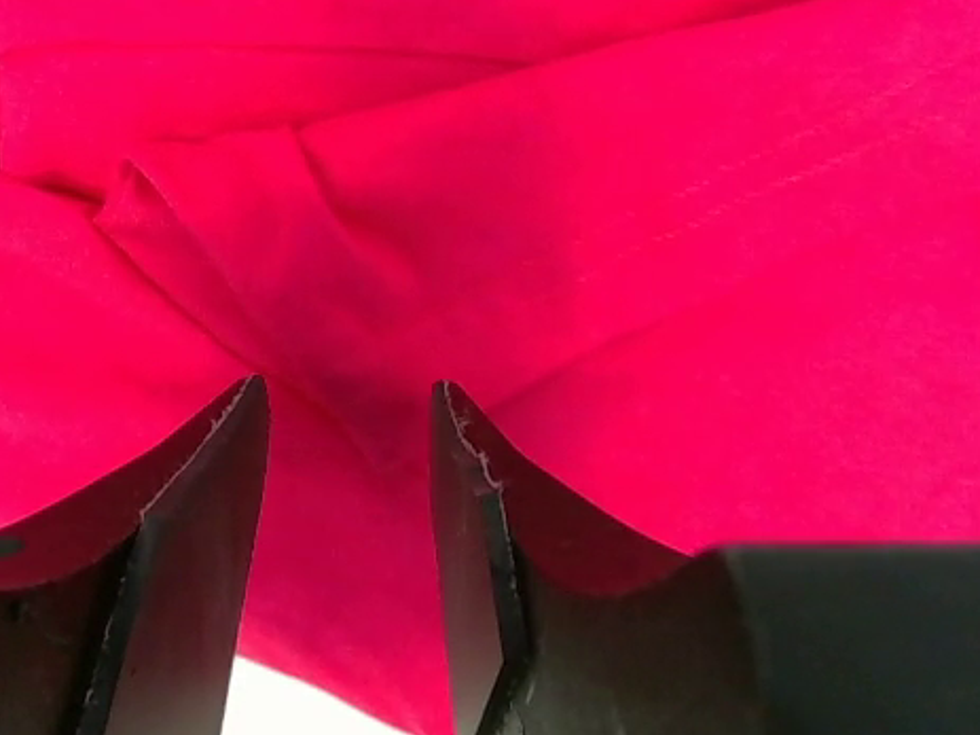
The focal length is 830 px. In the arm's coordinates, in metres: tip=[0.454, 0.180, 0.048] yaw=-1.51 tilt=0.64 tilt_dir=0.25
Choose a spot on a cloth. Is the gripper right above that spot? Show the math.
Cloth: at (212, 210)
Spot straight below the gripper: (358, 376)
Offset right in the picture ≈ -0.025 m
Offset up in the picture ≈ 0.033 m
Picture right, in the arm's axes = (cos(yaw), sin(yaw)) = (cos(-1.51), sin(-1.51)) = (0.061, -0.998)
Picture up, in the arm's axes = (-sin(yaw), cos(yaw)) = (0.998, 0.061)
Move = offset right × picture right + offset up × picture up = -0.025 × (0.061, -0.998) + 0.033 × (0.998, 0.061) = (0.031, 0.027) m
New position = tip + move = (0.454, 0.180) + (0.031, 0.027) = (0.485, 0.207) m
Distance to move = √(0.031² + 0.027²) = 0.041 m
Lined up (within 0.02 m)? 0.041 ≥ 0.02, so no
